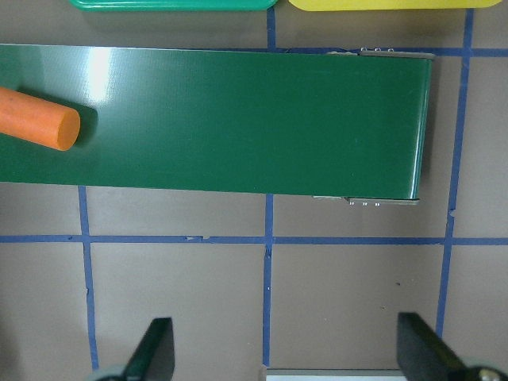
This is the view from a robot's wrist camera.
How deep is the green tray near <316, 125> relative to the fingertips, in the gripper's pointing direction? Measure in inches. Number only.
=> 9.8
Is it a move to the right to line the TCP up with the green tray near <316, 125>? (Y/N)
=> Y
